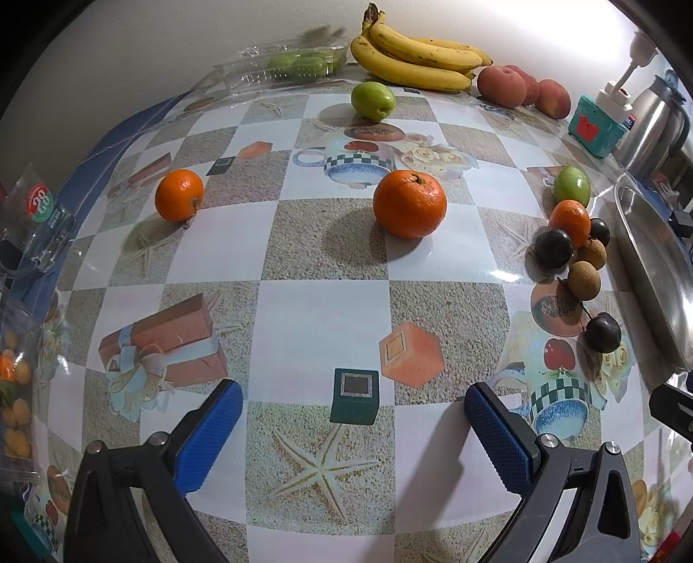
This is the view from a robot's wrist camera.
Q: Width of the teal box at pixel [357, 393] please. [inches]
A: 0.8 inches
Q: How much distance separates the camera from the teal box at pixel [357, 393]?
[a] 4.4 inches [b] 2.3 inches
A: [a]
Q: For this image, determine the depth of the green fruit at pixel [371, 98].
[a] 3.5 inches [b] 7.1 inches
A: [b]
